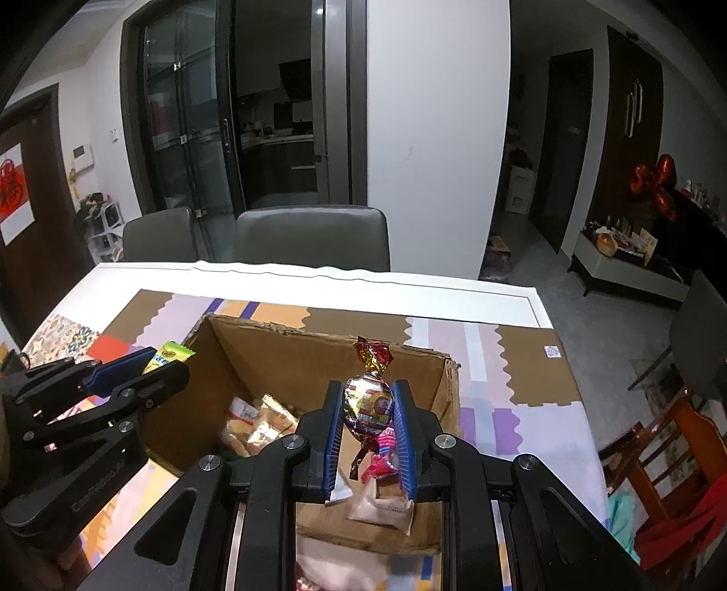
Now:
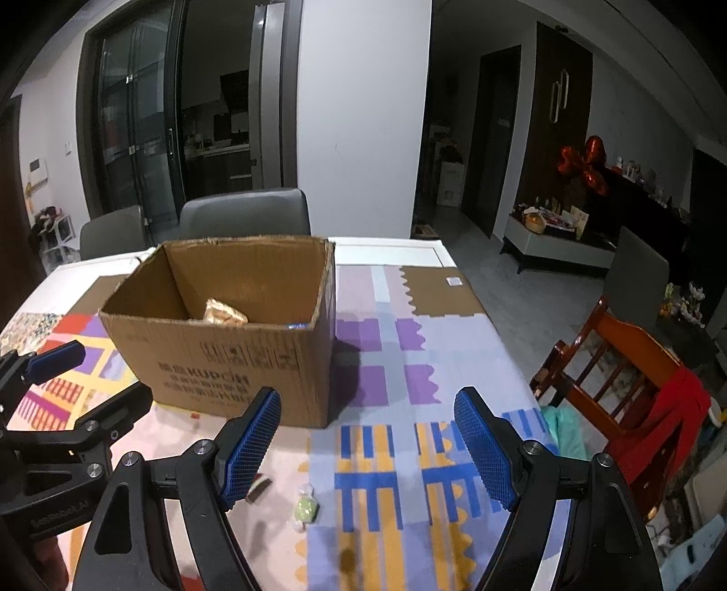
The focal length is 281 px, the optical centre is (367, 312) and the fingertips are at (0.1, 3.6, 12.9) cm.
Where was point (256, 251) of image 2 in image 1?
[343, 352]
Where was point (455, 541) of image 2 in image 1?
out of view
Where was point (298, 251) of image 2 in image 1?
[404, 362]
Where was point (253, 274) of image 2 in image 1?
[337, 370]
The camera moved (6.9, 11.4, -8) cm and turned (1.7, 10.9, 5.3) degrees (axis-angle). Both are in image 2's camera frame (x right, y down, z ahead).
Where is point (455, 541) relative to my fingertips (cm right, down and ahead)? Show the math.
Same point in image 1: out of view, so can't triangulate
Depth by eye ≈ 18.7 cm
Right of the camera ≈ 8.2 cm
Down from the camera ≈ 21.3 cm
From the fingertips = (right, down, depth) − fingertips = (8.2, 21.3, 18.7) − (0.1, 3.6, 12.9) = (8.1, 17.7, 5.8) cm
Between the fingers? no
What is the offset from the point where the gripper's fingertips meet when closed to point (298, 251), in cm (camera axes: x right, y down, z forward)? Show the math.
Same point in image 1: (404, 362)
Lens distortion: small
Corrected for the turn = (404, 362) rotated by (-1.7, -10.9, -5.3) degrees = (355, 369)
Disparity in y = 369 − 251 = 118 px
Pixels from centre = 369 − 312 = 57 px
Depth = (focal length × move down − pixels from centre × move ahead) ÷ disparity = (281 × 11.4 − 57 × (-8)) ÷ 118 = (3203.4 − (-456)) ÷ 118 = 3659.4 ÷ 118 = 31.0 cm
Right of the camera ≈ -8.0 cm
Down from the camera ≈ -7.0 cm
From the fingertips = (right, down, depth) − fingertips = (-8.0, -7.0, 31.0) − (0.1, 3.6, 12.9) = (-8.1, -10.6, 18.1) cm
Between the fingers? no
